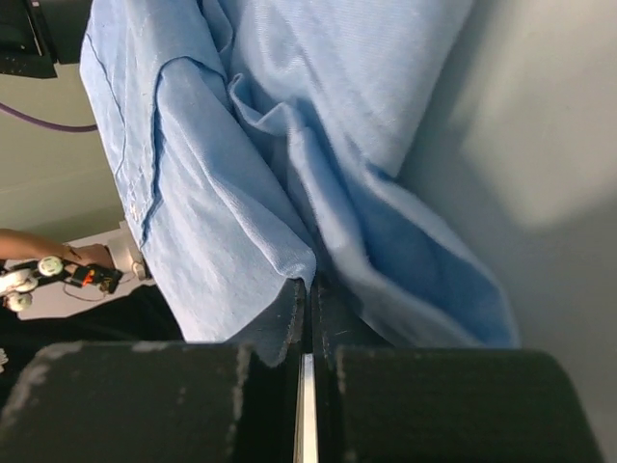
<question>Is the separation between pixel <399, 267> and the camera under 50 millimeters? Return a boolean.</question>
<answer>False</answer>
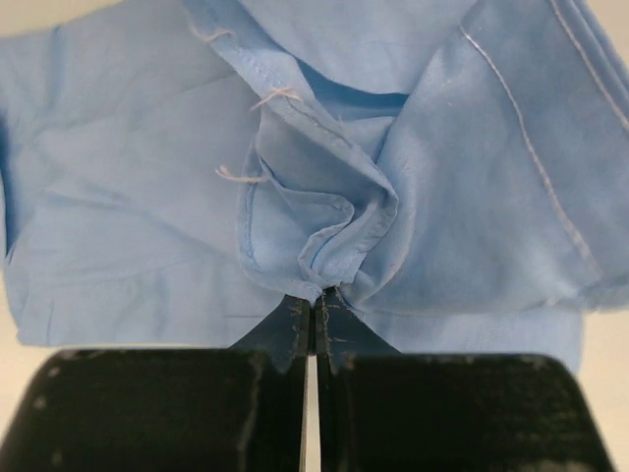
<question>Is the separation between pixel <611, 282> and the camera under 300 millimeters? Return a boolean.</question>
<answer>True</answer>
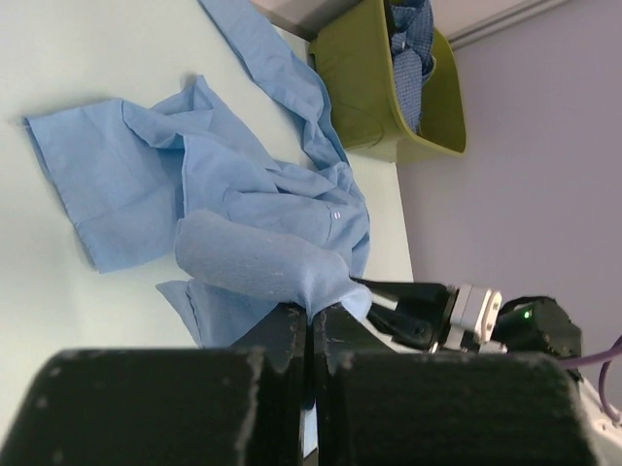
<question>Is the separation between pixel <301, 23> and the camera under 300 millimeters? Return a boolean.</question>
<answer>False</answer>
